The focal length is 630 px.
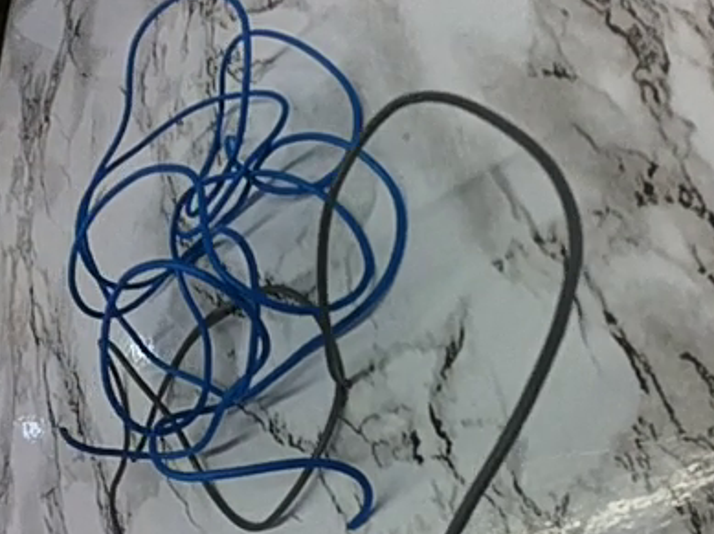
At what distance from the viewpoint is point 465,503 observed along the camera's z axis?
0.114 m

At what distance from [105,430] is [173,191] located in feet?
0.266

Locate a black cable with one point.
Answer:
(575,237)

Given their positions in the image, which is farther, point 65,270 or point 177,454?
point 65,270

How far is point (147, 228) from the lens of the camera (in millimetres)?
203

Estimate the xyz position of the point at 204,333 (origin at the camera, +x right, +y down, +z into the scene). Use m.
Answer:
(-0.042, 0.018, 0.170)

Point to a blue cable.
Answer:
(197, 235)

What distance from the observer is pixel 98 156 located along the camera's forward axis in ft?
0.788

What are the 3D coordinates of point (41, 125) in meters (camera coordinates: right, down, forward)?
(-0.162, -0.073, 0.293)

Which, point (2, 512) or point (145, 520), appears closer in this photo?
point (145, 520)

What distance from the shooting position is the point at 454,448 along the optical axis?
12.1 centimetres

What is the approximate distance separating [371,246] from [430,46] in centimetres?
5.2

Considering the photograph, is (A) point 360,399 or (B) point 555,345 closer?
(B) point 555,345

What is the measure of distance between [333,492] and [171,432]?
5.6 centimetres

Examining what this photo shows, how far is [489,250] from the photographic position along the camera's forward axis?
0.127 meters

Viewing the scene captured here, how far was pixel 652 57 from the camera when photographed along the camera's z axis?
0.115 meters

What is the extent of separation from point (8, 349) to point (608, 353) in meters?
0.254

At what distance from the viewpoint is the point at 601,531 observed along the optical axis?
3.92 inches

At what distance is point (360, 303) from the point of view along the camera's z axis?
14.2cm
